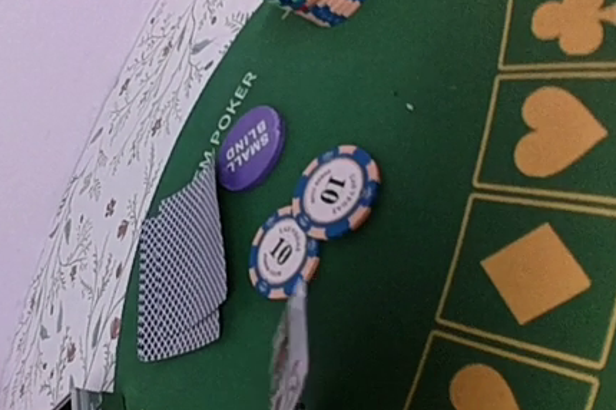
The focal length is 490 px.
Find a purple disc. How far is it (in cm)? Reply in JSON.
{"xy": [252, 146], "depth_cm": 24.1}
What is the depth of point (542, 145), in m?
0.14
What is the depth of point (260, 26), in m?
0.29
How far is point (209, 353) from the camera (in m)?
0.22
